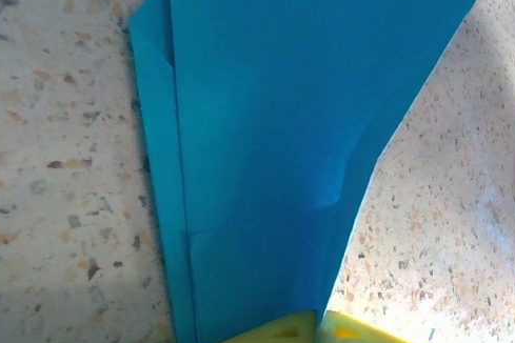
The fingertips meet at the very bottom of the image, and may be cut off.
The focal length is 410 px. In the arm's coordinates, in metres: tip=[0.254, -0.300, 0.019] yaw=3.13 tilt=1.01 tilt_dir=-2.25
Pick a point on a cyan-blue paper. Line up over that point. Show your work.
Cyan-blue paper: pixel (309, 37)
Where the gripper would land: (287, 331)
Gap right in the image: about -0.006 m, after correcting for the viewing angle (in raw pixels, the point is right of the landing spot)
Gap up in the image: about 0.074 m
Image right, in the arm's axes = (cos(yaw), sin(yaw)) = (cos(3.13), sin(3.13)) = (-1.000, 0.012)
Image up, in the arm's axes = (-sin(yaw), cos(yaw)) = (-0.012, -1.000)
Move = gap right * image right + gap up * image up = -0.006 * (-1.000, 0.012) + 0.074 * (-0.012, -1.000) = (0.005, -0.074) m
New position = tip + move = (0.254, -0.300) + (0.005, -0.074) = (0.259, -0.374) m
Distance to move = sqrt(0.005^2 + (-0.074)^2) = 0.074 m
Lined up to begin with (within 0.02 m)? 0.074 >= 0.02, so no
